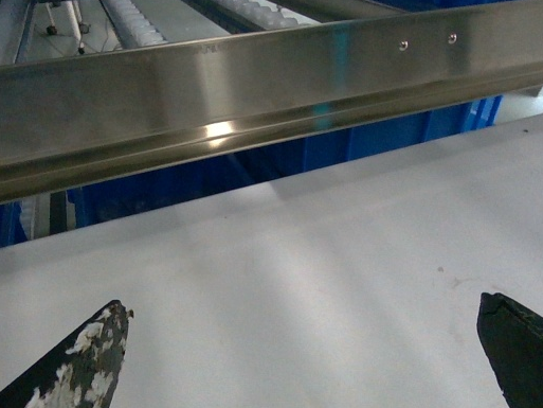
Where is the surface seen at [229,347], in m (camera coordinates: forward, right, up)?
(0.326, -0.033, -0.111)

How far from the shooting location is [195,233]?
412mm

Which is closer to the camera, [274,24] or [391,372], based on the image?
[391,372]

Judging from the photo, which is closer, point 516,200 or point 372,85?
point 372,85

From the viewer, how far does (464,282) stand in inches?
15.17

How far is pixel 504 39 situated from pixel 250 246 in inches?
13.12

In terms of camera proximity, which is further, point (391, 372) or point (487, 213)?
point (487, 213)

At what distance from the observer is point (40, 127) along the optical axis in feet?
0.978

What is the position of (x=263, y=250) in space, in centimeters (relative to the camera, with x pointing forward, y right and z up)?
(40.0, -0.8, -4.4)

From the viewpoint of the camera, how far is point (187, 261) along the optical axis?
1.269 feet

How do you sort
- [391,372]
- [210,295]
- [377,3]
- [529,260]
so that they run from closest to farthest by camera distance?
[391,372] → [210,295] → [529,260] → [377,3]

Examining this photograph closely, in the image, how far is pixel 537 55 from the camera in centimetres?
47.8

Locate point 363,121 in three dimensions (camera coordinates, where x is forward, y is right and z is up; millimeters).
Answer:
(422, 90, 81)

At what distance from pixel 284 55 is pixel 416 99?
0.164m

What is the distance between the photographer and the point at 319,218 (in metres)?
0.436

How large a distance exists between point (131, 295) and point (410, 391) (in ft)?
0.763

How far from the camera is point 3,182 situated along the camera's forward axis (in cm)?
31.1

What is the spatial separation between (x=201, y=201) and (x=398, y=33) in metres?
0.245

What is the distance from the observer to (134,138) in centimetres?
33.4

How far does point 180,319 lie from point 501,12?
1.346 ft

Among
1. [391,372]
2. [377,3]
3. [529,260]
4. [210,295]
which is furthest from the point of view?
[377,3]

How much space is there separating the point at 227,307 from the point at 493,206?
0.315m

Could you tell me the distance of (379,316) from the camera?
35.3cm
